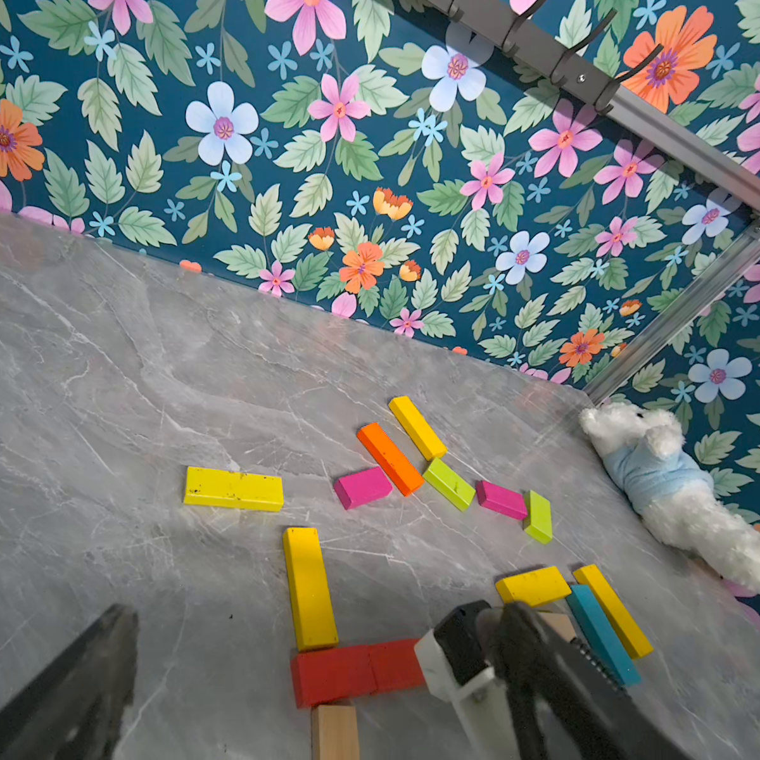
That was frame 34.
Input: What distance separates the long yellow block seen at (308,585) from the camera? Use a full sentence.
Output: The long yellow block seen at (308,585) sits 35 cm from the camera.
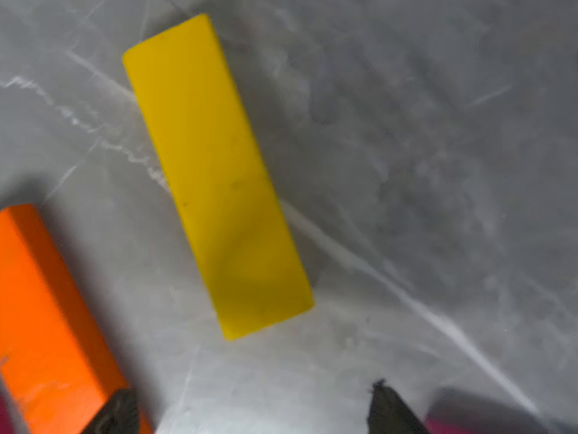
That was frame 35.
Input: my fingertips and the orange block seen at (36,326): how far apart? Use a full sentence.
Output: The orange block seen at (36,326) lies roughly 8 cm from the fingertips.
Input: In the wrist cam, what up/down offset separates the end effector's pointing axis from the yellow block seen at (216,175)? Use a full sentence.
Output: In the wrist camera image, the vertical offset of the yellow block seen at (216,175) from the gripper's pointing line is 4 cm up.
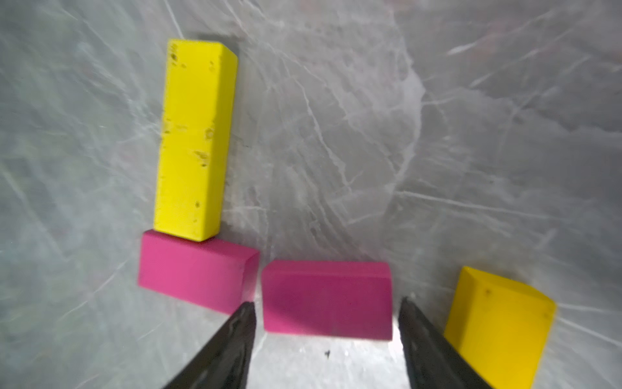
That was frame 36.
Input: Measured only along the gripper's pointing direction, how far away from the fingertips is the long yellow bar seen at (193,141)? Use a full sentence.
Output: Depth-wise, along the approach, the long yellow bar seen at (193,141) lies in front of the fingers by 4 cm.
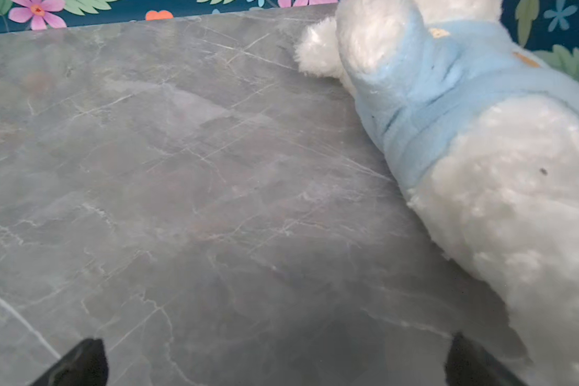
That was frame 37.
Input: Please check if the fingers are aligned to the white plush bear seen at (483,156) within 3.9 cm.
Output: no
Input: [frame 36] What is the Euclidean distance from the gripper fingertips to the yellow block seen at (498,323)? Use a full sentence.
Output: From the end effector fingertips to the yellow block seen at (498,323) it is 7 cm.
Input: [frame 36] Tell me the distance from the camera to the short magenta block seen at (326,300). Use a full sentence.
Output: The distance between the camera and the short magenta block seen at (326,300) comes out to 9 cm.
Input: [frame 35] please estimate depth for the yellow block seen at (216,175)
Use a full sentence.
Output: The camera is separated from the yellow block seen at (216,175) by 12 cm.
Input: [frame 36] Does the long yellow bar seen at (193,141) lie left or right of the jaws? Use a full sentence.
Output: To grasp the long yellow bar seen at (193,141), the jaws have to slide left.
